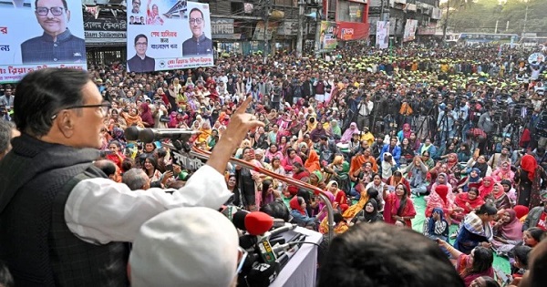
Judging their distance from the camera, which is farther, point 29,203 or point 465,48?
point 465,48

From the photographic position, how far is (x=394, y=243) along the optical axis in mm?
754

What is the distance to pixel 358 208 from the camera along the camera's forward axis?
5492mm

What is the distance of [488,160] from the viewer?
773cm

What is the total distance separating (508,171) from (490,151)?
1890 millimetres

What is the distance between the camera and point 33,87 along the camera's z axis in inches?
44.9

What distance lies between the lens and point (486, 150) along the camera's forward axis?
863 cm

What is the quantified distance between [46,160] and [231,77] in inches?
487

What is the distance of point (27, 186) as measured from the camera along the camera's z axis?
1.07 m

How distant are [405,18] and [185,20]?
94.7ft

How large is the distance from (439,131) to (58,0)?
858 centimetres

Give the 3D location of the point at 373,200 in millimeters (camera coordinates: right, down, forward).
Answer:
(1214, 698, 5043)

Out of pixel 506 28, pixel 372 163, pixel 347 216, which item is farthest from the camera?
pixel 506 28

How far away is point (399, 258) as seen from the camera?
2.38ft

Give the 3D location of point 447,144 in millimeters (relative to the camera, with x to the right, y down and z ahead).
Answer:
(3618, 19, 8641)

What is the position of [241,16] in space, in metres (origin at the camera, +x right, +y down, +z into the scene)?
(-1.43, -5.61, 18.38)

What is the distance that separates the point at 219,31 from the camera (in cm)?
1698

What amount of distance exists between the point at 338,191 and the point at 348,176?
138 centimetres

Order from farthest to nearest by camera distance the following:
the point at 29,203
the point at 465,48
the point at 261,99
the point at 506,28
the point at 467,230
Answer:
the point at 506,28 > the point at 465,48 > the point at 261,99 > the point at 467,230 > the point at 29,203

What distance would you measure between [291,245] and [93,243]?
2.57ft

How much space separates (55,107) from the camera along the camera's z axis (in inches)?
44.8

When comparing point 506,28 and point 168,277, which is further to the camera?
point 506,28
